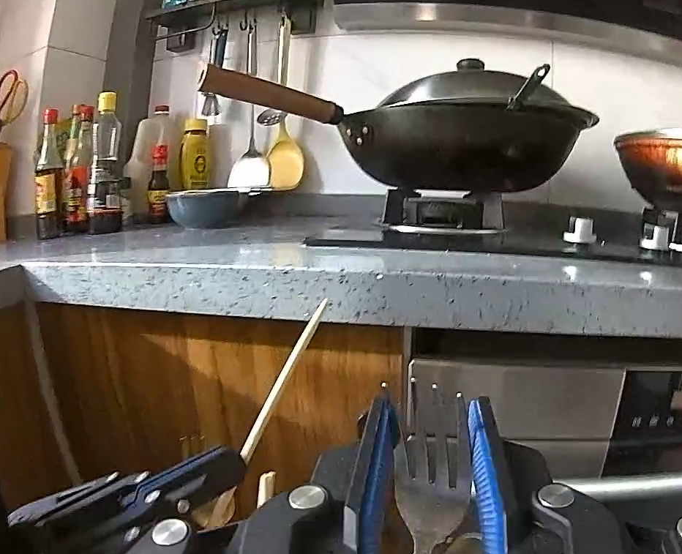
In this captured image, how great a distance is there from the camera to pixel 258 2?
0.83m

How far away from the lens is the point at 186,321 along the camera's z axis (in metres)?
0.43

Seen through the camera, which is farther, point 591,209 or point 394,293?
point 591,209

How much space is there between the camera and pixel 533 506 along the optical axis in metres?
0.07

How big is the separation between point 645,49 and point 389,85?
554mm

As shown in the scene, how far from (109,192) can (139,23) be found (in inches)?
18.99

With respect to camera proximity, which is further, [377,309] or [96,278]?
[96,278]

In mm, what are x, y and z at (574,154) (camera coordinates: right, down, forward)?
(472, -262, 817)

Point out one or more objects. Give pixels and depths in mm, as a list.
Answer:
- grey stone counter (432, 284): 336 mm
- black wok (470, 137): 488 mm
- steel fork (428, 486): 112 mm

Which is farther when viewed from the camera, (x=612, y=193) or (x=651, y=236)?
(x=612, y=193)

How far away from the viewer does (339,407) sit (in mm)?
408

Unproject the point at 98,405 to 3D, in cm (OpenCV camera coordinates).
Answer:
(-30.8, 14.9, 48.5)

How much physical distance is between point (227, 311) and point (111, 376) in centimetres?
21.0

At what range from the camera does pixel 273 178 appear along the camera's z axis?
93.0 centimetres

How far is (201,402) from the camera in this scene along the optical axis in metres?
0.44

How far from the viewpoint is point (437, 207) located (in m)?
0.63

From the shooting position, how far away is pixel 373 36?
86.4 centimetres

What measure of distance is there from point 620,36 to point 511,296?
0.75m
